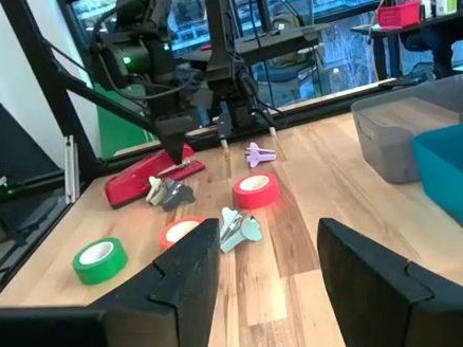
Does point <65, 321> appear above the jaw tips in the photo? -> No.
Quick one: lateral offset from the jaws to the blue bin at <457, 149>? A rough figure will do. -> Right 10 inches.
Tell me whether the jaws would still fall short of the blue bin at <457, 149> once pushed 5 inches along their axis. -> Yes.
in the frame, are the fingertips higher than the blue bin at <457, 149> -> No.
